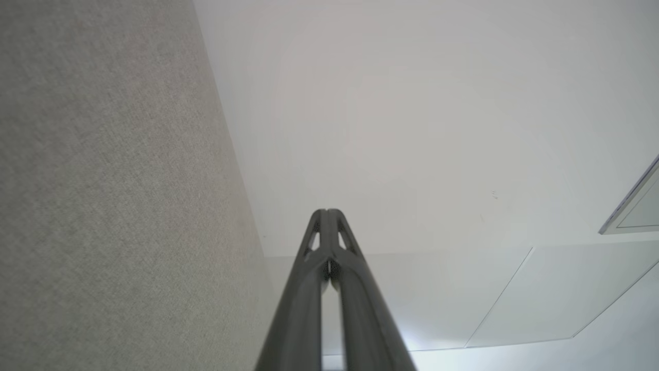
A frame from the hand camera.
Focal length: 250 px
Query: Tell me the distance between the camera and the spot at x=202, y=322. Measure in centimeters. A rough figure will do. Leave out the unit.
Result: 28
Query: Tell me the distance between the camera and the spot at x=145, y=63. Measure in centimeters. A rough figure will do. Leave out the unit.
Result: 21
Query: Tell me the distance between the camera and the spot at x=217, y=354. Measure in centimeters. A rough figure will do. Leave out the unit.
Result: 31
